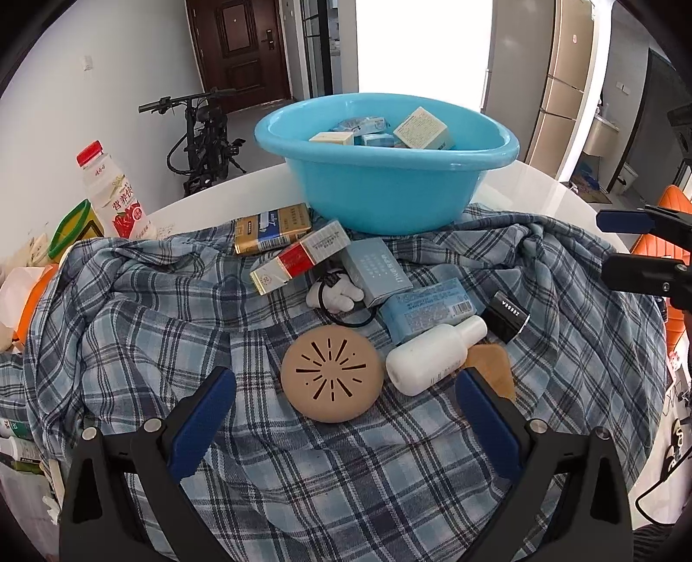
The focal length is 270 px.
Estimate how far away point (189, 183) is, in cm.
104.5
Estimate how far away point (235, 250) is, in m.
0.267
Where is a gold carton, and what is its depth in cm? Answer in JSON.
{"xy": [273, 228], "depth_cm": 27.7}
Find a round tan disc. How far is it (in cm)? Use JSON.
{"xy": [331, 379], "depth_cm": 19.7}
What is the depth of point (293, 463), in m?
0.172
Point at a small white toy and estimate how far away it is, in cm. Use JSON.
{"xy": [335, 296], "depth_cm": 23.2}
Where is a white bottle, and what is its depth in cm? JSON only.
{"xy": [433, 355], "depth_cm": 18.2}
